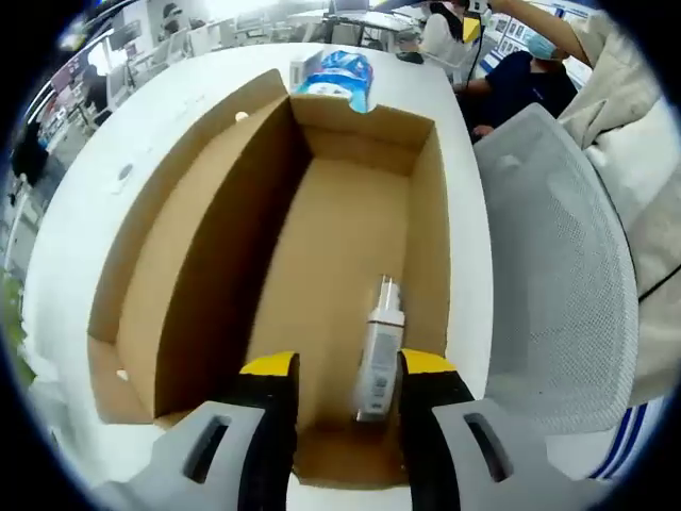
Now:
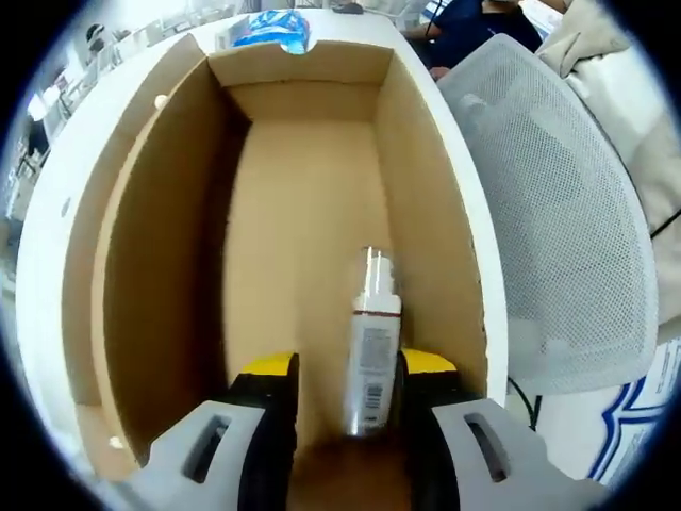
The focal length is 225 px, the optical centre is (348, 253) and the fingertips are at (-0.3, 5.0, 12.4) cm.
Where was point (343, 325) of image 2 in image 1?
[358, 330]
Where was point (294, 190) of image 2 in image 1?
[337, 222]
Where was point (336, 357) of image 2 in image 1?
[352, 352]
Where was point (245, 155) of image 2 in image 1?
[303, 184]
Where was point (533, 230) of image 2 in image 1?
[533, 286]
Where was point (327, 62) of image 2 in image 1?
[381, 123]
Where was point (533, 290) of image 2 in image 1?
[523, 340]
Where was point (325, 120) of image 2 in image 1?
[372, 168]
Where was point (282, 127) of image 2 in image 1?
[338, 166]
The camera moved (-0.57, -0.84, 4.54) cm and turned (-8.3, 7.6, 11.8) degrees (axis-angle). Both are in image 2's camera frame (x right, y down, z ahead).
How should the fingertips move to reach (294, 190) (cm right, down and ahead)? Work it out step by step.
Match in image 1: (337, 222)
Lens distortion: small
Corrected for the turn = (337, 222) rotated by (8.3, -7.6, -11.8) degrees = (296, 193)
Disparity in y = 193 - 190 = 3 px, too small to triangulate
Depth by eye ~ 16.6 cm
Right of the camera ~ -4.2 cm
Down from the camera ~ -4.9 cm
From the fingertips = (right, down, depth) - fingertips = (-4.2, -4.9, 16.6) - (-0.3, 5.0, 12.4) = (-3.9, -9.9, 4.2) cm
Would the fingertips close on that exact spot? no
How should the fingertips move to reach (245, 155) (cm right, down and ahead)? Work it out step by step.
Match in image 1: (303, 184)
Lens distortion: too large to triangulate
Depth by eye ~ 16.9 cm
Right of the camera ~ -9.1 cm
Down from the camera ~ -8.6 cm
From the fingertips = (right, down, depth) - fingertips = (-9.1, -8.6, 16.9) - (-0.3, 5.0, 12.4) = (-8.8, -13.6, 4.5) cm
Would the fingertips close on that exact spot? no
